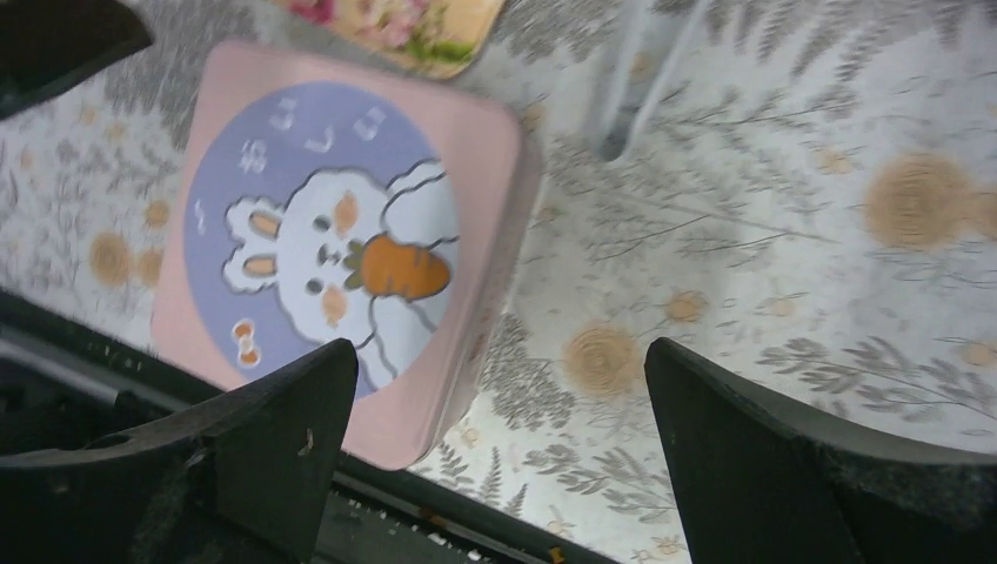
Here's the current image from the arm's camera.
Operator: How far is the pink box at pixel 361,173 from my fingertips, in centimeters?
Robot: 14.0 centimeters
